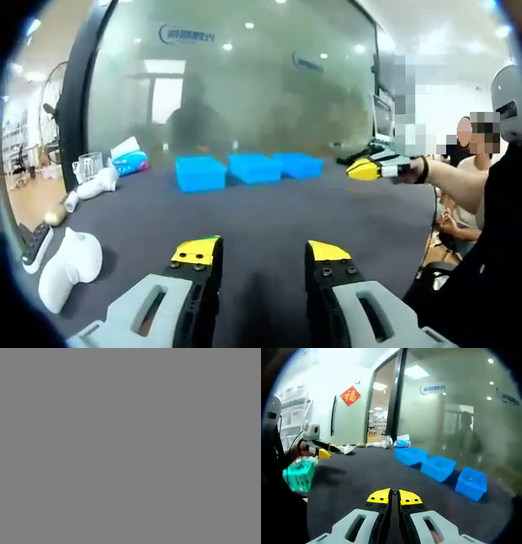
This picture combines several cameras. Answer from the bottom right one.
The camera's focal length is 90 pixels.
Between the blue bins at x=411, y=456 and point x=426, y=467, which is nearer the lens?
Point x=426, y=467.

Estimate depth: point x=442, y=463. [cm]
40.0 cm.

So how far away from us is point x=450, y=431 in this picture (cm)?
47.8 cm.

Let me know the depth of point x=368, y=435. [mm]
1820 mm.

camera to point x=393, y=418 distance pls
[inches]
34.7 in.

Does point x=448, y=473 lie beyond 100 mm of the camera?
Yes.

